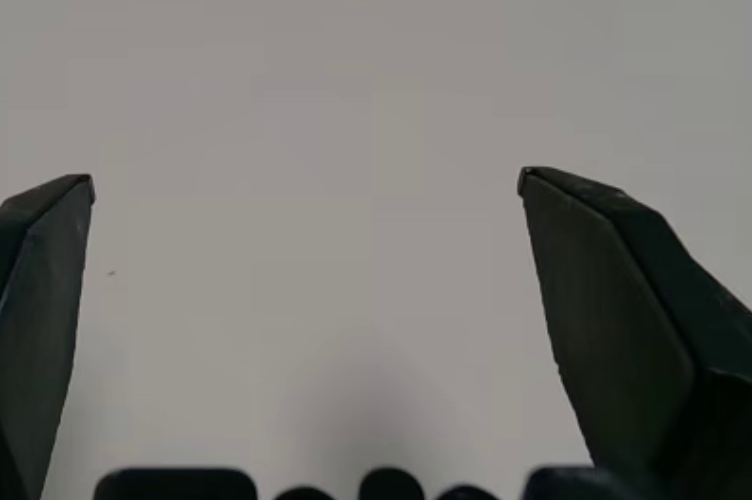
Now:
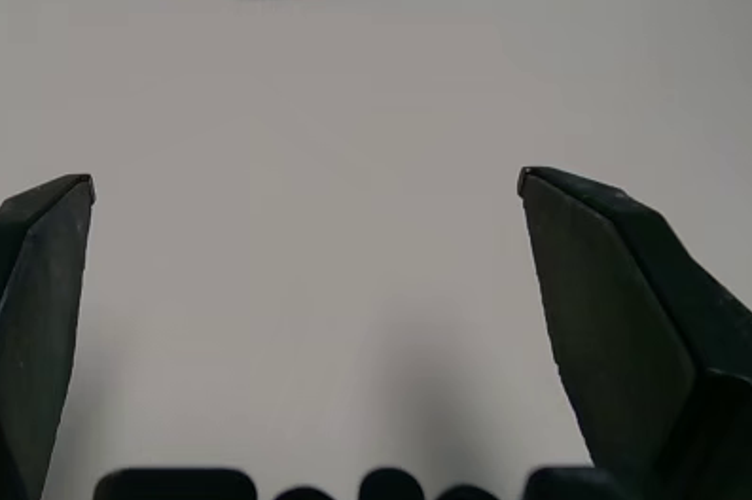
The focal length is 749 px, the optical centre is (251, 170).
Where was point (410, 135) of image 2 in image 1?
hidden
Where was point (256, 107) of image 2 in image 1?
[415, 123]
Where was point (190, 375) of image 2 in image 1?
[327, 336]
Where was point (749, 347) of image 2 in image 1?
on the gripper
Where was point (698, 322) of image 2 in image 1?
on the gripper
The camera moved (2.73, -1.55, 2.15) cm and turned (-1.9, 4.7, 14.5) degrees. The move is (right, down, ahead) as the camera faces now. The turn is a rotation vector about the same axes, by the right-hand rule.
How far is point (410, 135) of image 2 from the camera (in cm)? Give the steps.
Same point in image 1: hidden, so can't triangulate
Depth by eye ≈ 22.8 cm
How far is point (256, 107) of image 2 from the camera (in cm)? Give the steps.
Same point in image 1: (415, 123)
Lens distortion: small
Without the rotation = (415, 123) rotated by (1.9, -4.7, -14.5) degrees = (333, 68)
Disparity in x = 333 − 256 = 77 px
Pixels from centre = 333 − 251 = 82 px
Depth = (focal length × move right − pixels from centre × move ahead) / disparity = (749 × 2.73 − 82 × 2.15) / 77 = (2044.77 − 176.3) / 77 = 1868.47 / 77 = 24.3 cm
